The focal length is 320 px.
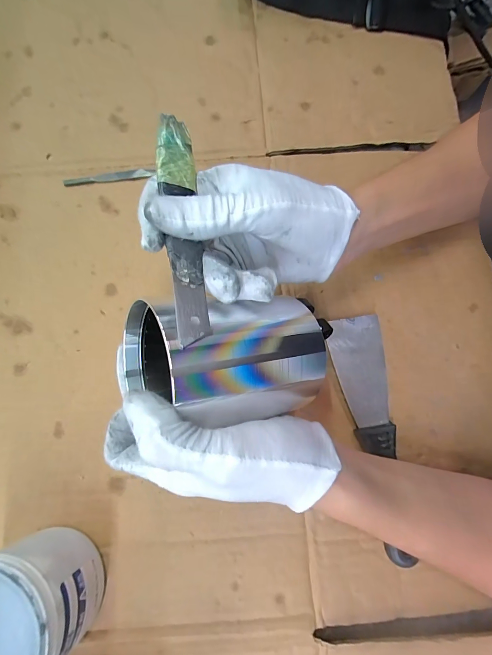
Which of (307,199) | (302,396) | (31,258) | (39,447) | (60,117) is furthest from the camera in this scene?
(60,117)

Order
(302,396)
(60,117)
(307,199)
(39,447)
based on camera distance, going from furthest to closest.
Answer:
(60,117) → (39,447) → (302,396) → (307,199)

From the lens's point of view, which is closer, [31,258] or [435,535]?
[435,535]

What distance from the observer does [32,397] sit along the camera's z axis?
27.7cm

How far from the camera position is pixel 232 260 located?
0.699ft

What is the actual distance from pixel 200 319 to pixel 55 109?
33.5 centimetres

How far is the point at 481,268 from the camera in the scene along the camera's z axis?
0.303 m

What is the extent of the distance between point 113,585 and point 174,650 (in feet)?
0.206

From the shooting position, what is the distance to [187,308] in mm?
162

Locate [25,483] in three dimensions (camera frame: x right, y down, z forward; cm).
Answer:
(-18.1, 12.9, 26.2)

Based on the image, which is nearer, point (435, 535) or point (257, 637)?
point (435, 535)

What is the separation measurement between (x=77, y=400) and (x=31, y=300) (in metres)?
0.103

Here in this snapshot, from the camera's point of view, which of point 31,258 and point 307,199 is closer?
point 307,199

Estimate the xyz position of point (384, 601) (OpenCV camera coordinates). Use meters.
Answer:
(0.105, 0.207, 0.239)

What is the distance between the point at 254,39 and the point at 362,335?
13.71 inches

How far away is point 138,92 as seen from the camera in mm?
342

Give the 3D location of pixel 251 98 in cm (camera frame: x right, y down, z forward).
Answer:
(0.6, -24.2, 33.5)

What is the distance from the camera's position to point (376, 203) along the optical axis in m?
0.212

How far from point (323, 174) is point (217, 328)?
0.751 feet

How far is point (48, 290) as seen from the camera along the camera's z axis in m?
0.294

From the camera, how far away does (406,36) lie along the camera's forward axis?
0.353m

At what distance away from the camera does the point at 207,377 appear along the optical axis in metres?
0.182

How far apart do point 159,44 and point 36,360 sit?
14.12 inches
